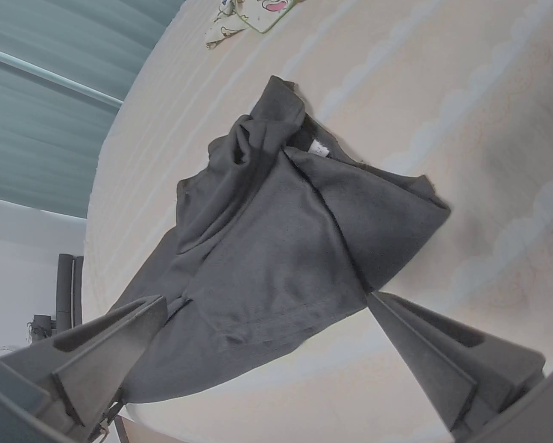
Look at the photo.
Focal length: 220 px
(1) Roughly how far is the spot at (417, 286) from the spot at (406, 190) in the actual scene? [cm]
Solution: 5
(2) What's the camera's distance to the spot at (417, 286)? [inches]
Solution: 4
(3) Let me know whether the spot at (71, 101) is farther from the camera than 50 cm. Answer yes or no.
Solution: Yes
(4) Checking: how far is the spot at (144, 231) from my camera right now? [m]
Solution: 0.36
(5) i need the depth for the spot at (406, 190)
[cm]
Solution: 12
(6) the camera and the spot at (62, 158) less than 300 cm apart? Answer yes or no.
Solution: Yes
